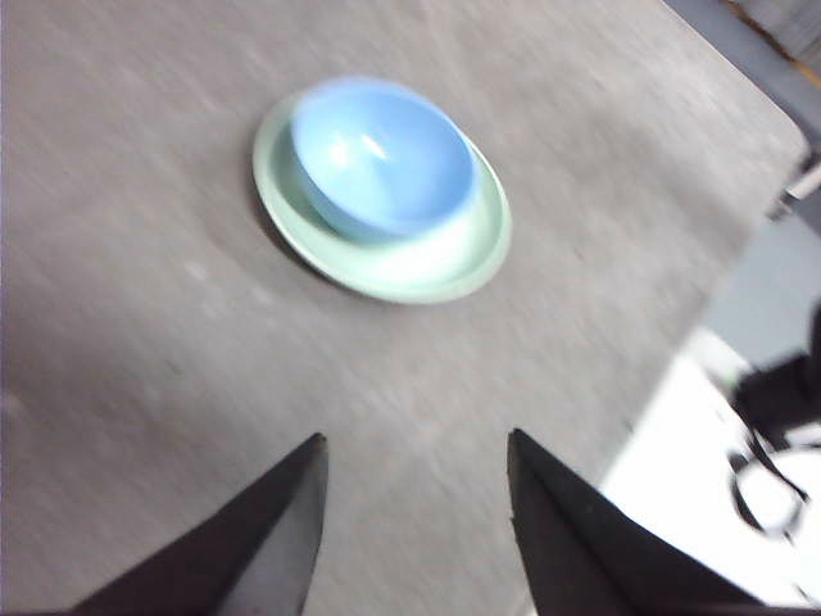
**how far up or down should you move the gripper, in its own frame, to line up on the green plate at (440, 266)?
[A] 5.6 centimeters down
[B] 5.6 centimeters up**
A

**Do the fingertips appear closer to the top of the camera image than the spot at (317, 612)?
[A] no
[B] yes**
B

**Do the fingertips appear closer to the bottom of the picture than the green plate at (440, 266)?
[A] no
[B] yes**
B

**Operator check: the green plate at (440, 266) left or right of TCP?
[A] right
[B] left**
A

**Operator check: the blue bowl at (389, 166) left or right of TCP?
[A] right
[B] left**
B

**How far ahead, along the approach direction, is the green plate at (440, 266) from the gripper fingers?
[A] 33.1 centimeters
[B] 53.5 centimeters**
A

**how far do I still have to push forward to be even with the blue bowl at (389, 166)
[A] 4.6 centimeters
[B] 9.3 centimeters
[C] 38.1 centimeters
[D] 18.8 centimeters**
C

